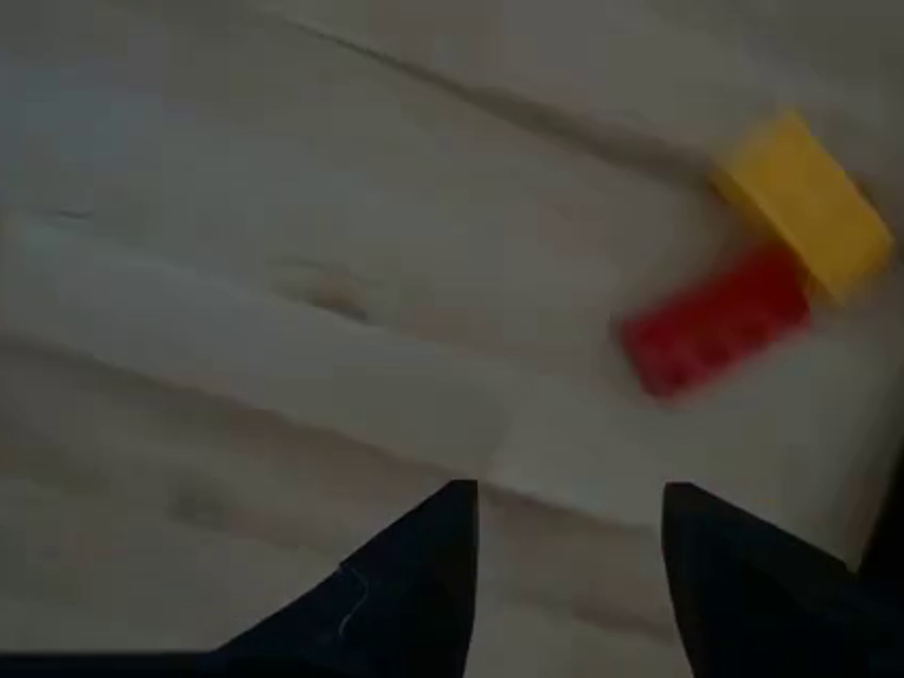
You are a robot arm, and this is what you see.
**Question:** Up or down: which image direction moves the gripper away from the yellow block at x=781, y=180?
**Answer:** Down

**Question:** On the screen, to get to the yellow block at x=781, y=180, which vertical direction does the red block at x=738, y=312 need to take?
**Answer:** Up

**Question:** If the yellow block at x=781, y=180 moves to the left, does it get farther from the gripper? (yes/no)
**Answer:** No

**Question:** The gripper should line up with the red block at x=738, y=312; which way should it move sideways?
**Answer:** Right

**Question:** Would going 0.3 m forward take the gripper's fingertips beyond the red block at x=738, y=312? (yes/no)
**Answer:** Yes

